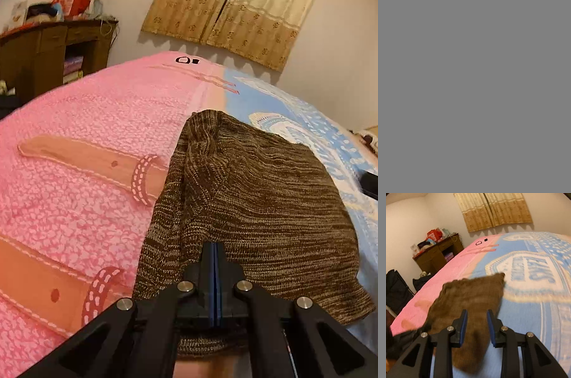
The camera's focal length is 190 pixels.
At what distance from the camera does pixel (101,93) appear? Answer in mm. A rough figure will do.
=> 251mm.
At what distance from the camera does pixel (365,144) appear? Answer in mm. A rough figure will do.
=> 908mm.
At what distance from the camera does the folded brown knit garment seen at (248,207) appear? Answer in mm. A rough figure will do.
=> 133mm.
